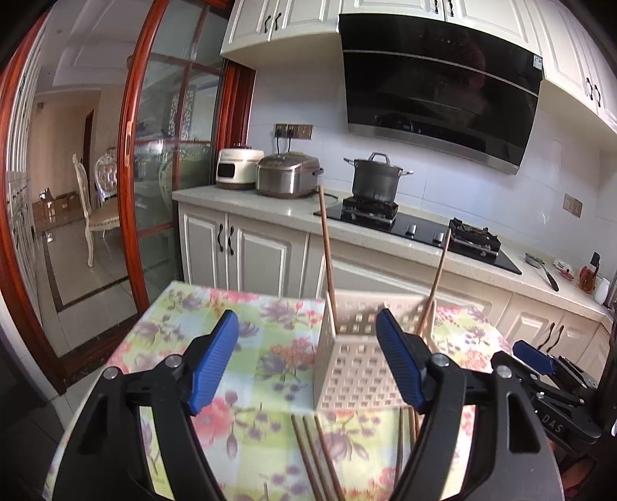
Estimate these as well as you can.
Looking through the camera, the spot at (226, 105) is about 1.3 metres away.
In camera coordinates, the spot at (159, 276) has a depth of 1.3 metres.
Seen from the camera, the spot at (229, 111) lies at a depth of 1.3 metres.
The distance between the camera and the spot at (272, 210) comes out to 0.9 metres.
